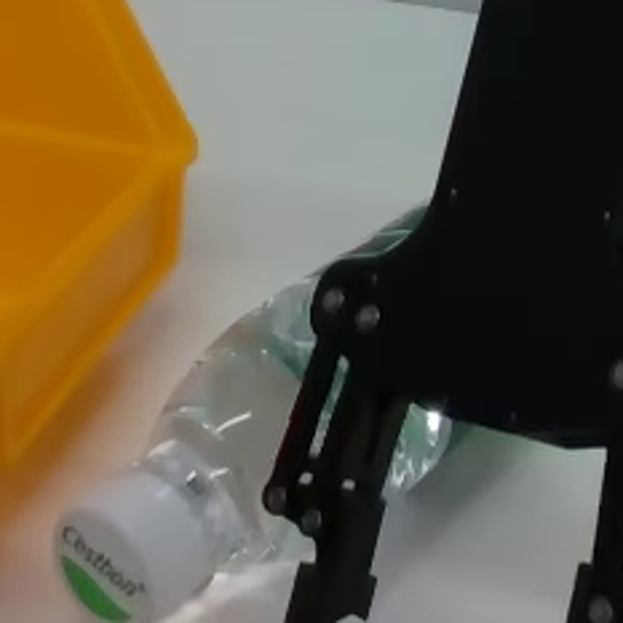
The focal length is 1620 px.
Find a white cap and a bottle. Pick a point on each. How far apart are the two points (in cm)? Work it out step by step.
White cap: at (132, 546), depth ≈ 34.3 cm
Bottle: at (180, 520), depth ≈ 35.2 cm
Offset in the image plane ≈ 0.9 cm
Depth offset = 35.2 - 34.3 = 0.9 cm
Total distance = √(offset in the image plane² + depth offset²) = √(0.9² + 0.9²) = 1.3 cm
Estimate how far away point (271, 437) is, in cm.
37.8
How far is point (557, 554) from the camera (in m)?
0.41
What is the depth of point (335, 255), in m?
0.55
